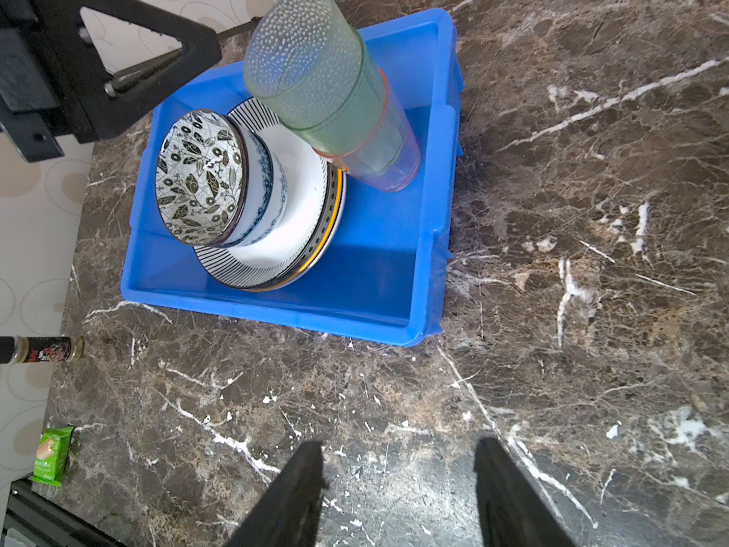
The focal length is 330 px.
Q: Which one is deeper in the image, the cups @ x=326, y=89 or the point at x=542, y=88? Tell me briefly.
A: The point at x=542, y=88 is deeper.
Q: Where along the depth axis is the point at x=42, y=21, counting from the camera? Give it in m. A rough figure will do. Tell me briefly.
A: Looks like 0.15 m.
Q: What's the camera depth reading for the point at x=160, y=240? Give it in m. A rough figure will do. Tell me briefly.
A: About 0.42 m.
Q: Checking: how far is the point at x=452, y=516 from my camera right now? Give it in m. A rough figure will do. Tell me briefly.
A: Somewhere near 0.29 m.
